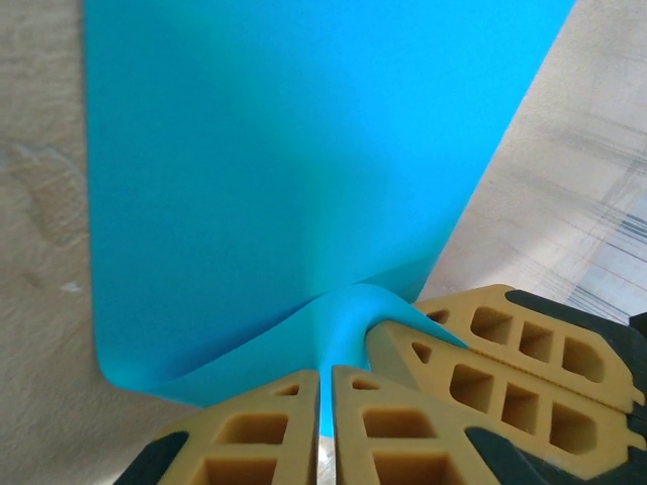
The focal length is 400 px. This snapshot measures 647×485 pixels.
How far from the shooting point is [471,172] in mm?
112

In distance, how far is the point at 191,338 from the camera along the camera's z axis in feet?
0.23

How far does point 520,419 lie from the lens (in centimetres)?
9.6

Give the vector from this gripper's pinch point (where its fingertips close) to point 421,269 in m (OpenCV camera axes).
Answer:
(0.031, -0.025, 0.030)

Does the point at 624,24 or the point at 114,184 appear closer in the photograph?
the point at 114,184

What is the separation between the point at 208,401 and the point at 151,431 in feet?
0.04

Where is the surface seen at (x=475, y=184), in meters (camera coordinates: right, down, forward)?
(0.047, -0.017, 0.118)

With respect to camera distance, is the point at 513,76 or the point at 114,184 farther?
the point at 513,76

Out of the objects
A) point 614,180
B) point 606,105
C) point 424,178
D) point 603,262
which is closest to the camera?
point 424,178

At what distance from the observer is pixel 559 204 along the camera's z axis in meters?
0.20

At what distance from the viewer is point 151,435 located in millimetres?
78

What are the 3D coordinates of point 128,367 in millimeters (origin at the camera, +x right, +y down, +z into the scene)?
(-31, 21, 64)

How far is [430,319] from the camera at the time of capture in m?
0.10

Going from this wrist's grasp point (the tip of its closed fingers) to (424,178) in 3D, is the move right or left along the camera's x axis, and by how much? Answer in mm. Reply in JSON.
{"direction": "right", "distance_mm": 25}

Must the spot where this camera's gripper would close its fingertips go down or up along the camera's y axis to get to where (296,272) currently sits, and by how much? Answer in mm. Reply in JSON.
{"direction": "up", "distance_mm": 28}

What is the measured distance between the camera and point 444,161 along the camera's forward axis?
0.10 meters

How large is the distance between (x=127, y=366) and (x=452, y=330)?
0.266 feet

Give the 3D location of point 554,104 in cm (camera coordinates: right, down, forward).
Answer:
(7.6, -4.4, 12.7)

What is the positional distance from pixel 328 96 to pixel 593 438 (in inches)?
3.80

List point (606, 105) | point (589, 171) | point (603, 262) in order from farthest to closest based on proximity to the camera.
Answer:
point (603, 262) → point (589, 171) → point (606, 105)

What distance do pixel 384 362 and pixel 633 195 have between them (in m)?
0.43

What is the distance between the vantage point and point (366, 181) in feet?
0.27

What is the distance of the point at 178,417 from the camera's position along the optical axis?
8.0 centimetres

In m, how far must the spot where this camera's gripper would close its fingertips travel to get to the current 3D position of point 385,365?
0.02

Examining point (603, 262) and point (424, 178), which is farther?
point (603, 262)

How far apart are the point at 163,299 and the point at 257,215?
20 mm

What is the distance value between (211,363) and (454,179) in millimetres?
77
